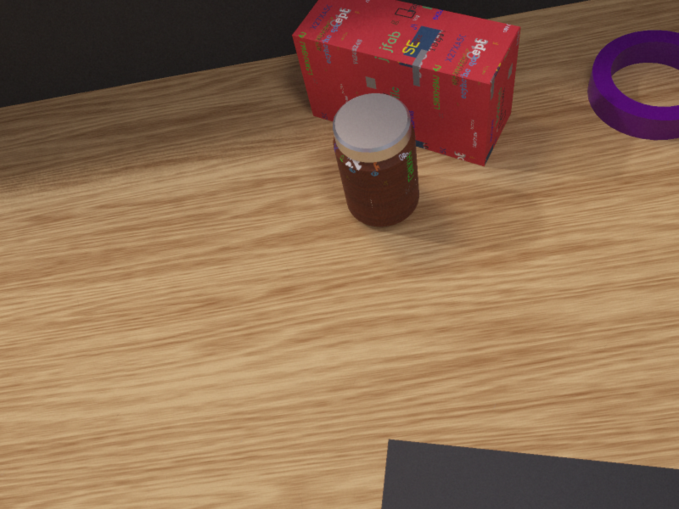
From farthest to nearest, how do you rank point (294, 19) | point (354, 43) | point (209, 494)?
point (294, 19) > point (354, 43) > point (209, 494)

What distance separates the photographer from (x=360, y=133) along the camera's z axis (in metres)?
0.456

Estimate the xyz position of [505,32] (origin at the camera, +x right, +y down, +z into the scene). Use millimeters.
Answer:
(126, -169, 490)

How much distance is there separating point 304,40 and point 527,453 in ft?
1.167

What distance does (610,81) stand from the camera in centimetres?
54.5

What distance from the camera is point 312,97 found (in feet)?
1.914

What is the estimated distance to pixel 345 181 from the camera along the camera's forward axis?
1.628ft

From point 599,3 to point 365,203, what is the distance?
1.103ft

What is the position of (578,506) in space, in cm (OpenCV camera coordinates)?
(14.9, 15.8, 40.2)

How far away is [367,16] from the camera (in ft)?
1.715

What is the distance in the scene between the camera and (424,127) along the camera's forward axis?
54.2 centimetres

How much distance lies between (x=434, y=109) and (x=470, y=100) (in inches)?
1.46

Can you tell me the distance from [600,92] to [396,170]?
0.674ft

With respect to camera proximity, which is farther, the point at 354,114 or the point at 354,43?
the point at 354,43

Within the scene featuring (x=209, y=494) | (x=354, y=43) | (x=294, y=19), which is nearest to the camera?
(x=209, y=494)

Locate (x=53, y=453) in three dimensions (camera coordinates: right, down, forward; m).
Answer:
(-0.210, 0.146, 0.472)

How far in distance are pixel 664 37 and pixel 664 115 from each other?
91 millimetres

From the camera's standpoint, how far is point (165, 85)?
66.0 centimetres

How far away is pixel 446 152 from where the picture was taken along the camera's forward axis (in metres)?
0.556

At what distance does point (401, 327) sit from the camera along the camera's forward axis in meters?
0.483

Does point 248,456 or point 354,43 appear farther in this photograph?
point 354,43

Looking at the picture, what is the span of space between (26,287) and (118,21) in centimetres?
25.9

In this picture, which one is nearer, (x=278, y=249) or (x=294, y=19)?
(x=278, y=249)
